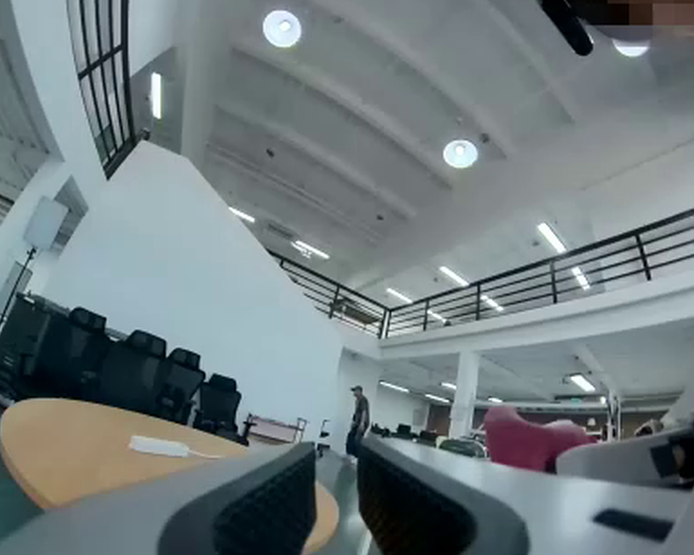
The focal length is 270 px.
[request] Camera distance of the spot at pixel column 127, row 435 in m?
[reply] roughly 0.60 meters
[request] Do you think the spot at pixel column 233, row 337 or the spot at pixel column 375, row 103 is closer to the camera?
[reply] the spot at pixel column 233, row 337
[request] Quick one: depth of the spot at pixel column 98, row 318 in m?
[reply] roughly 1.94 meters
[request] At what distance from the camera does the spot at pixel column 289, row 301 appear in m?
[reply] roughly 4.01 meters
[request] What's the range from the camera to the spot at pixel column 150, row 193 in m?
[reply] roughly 3.29 meters
